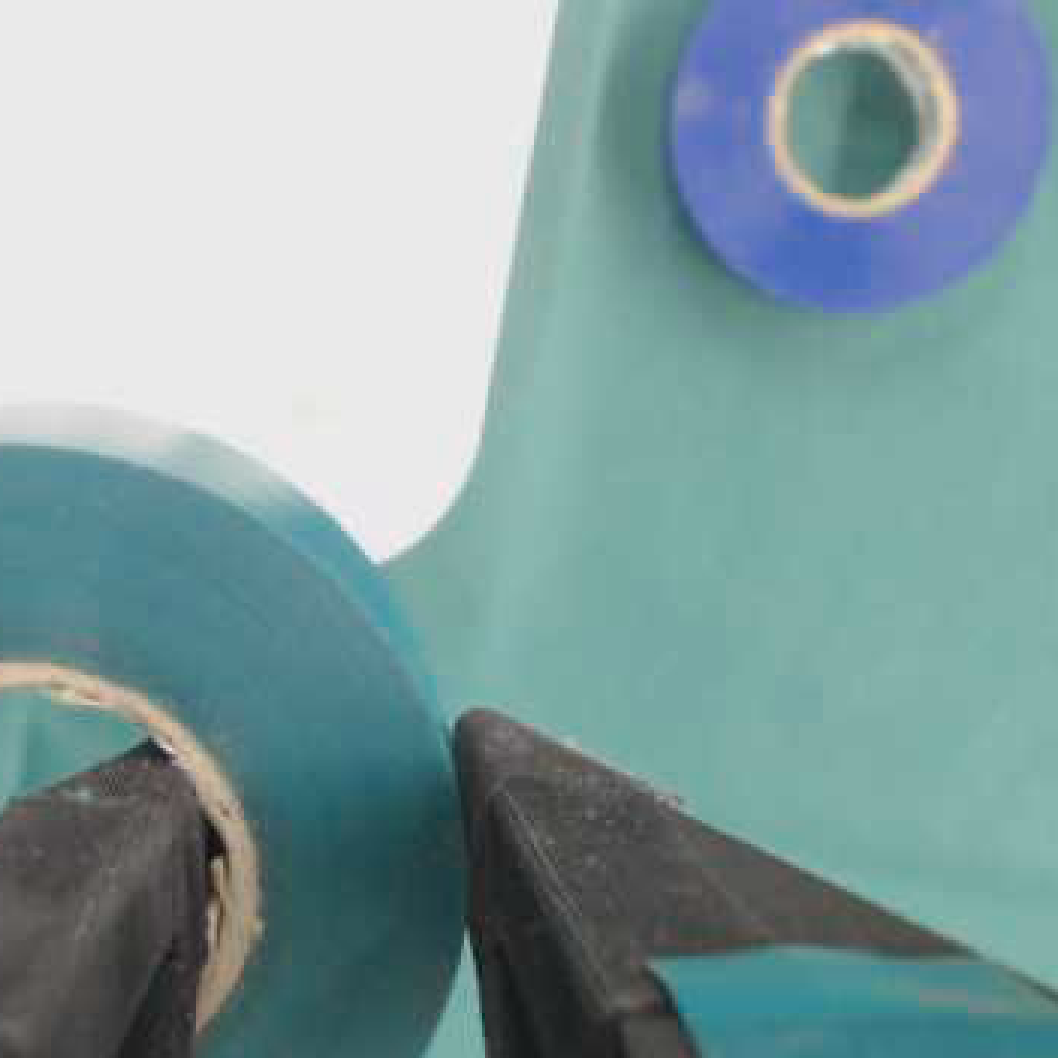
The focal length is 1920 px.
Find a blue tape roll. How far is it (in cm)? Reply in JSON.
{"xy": [827, 254], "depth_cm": 38.6}
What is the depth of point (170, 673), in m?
0.143
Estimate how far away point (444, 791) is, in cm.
14.8
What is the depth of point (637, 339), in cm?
40.7
